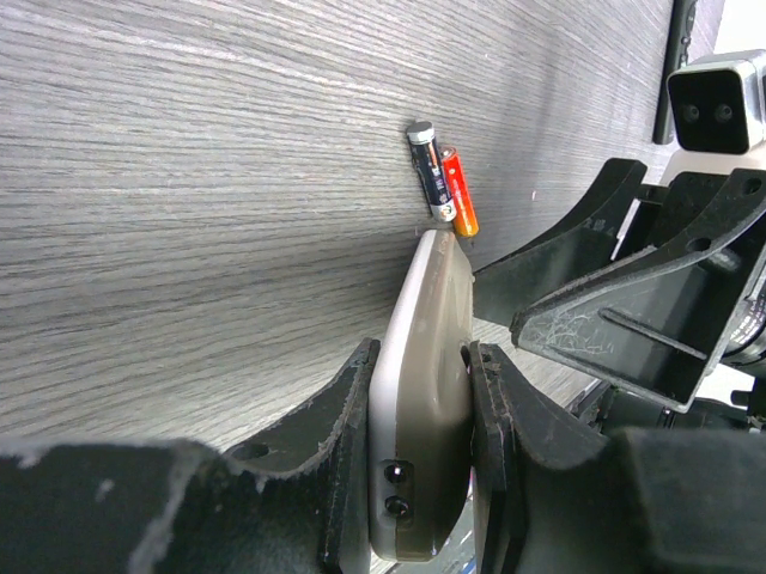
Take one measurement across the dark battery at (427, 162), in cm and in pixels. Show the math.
Physical size ≈ 4.2 cm
Opposite edges: (416, 122), (444, 221)
Size in the image = √((444 − 416)² + (221 − 122)²) = 103 px
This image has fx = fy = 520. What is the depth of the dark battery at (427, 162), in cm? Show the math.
Depth = focal length × physical size ÷ size in the image = 520 × 4.2 ÷ 103 = 21.2 cm
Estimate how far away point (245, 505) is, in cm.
4.1
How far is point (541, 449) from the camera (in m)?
0.072
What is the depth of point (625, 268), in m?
0.198
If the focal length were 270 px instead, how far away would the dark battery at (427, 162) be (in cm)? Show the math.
Depth = focal length × physical size ÷ size in the image = 270 × 4.2 ÷ 103 = 11.0 cm
